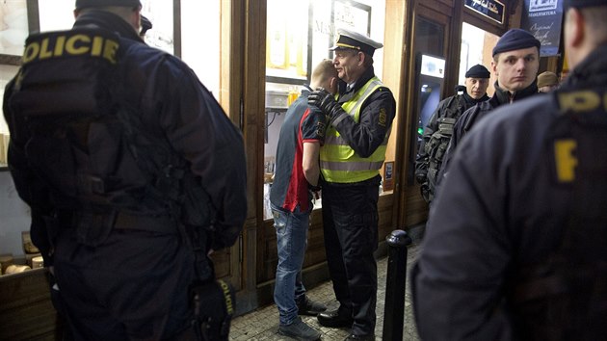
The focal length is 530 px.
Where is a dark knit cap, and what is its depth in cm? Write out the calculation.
Pixel: (515, 41)
Edges: (493, 47), (539, 40)
Span in pixels = √((539 − 493)² + (47 − 40)²) = 47 px
Actual span ≈ 21.3 cm
Distance from the camera = focal length × actual span ÷ span in pixels = 530 × 21.3 ÷ 47 = 240.2 cm
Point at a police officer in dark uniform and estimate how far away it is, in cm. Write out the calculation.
Pixel: (507, 85)
Edges: (437, 181), (534, 37)
Span in pixels = √((534 − 437)² + (181 − 37)²) = 174 px
Actual span ≈ 81.2 cm
Distance from the camera = focal length × actual span ÷ span in pixels = 530 × 81.2 ÷ 174 = 247.3 cm
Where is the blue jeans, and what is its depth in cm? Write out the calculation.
Pixel: (289, 260)
Edges: (287, 324), (298, 206)
Span in pixels = √((298 − 287)² + (324 − 206)²) = 119 px
Actual span ≈ 63.8 cm
Distance from the camera = focal length × actual span ÷ span in pixels = 530 × 63.8 ÷ 119 = 284.2 cm
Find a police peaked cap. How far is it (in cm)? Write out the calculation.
Pixel: (356, 41)
Edges: (337, 39), (382, 46)
Span in pixels = √((382 − 337)² + (46 − 39)²) = 46 px
Actual span ≈ 24.3 cm
Distance from the camera = focal length × actual span ÷ span in pixels = 530 × 24.3 ÷ 46 = 280.0 cm
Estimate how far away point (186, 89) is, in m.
1.76
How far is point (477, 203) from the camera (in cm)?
130.7
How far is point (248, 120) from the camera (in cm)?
298.8
